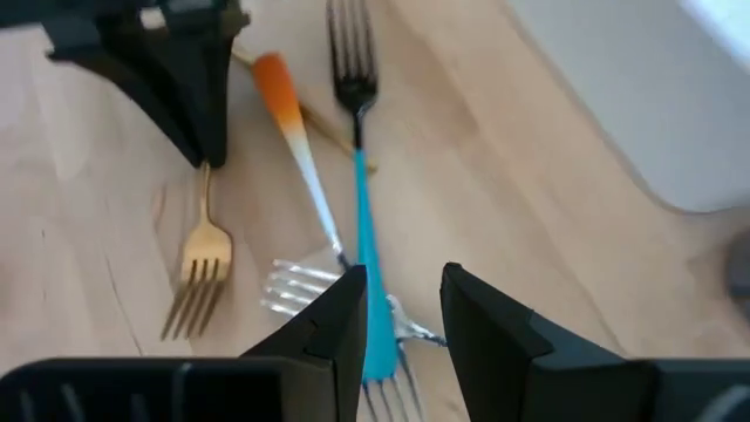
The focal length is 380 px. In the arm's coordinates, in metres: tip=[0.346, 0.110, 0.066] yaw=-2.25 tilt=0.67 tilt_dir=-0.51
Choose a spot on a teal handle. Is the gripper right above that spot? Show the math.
Teal handle: at (381, 353)
Where the gripper would land: (414, 299)
Error right in the image ≈ -0.015 m
Error up in the image ≈ -0.024 m
Image right, in the arm's axes = (cos(yaw), sin(yaw)) = (cos(-2.25), sin(-2.25)) = (-0.628, -0.778)
Image up, in the arm's axes = (-sin(yaw), cos(yaw)) = (0.778, -0.628)
Move = error right · image right + error up · image up = -0.015 · (-0.628, -0.778) + (-0.024) · (0.778, -0.628) = (-0.009, 0.027) m
Target = tip + move = (0.346, 0.110) + (-0.009, 0.027) = (0.337, 0.137) m
Length of the move = √((-0.009)² + 0.027²) = 0.028 m
Lined up (within 0.02 m)? 0.028 ≥ 0.02, so no
